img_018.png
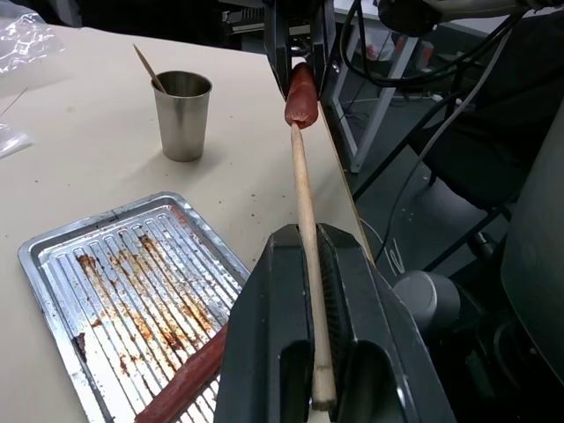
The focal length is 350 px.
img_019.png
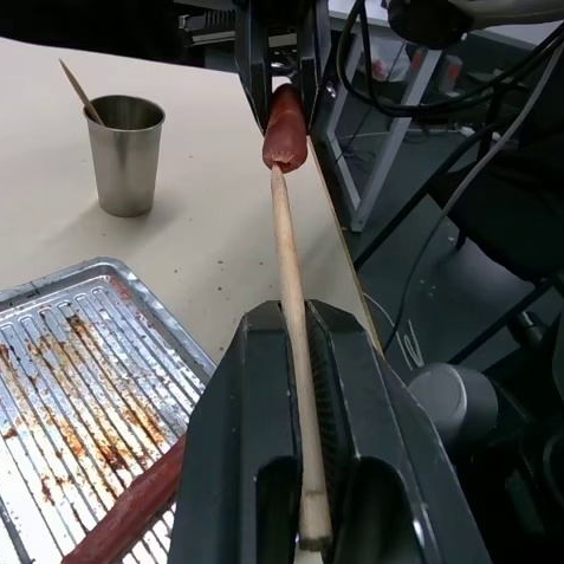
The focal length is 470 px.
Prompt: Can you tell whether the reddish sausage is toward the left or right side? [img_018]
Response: left

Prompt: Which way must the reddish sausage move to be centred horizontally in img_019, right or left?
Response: right

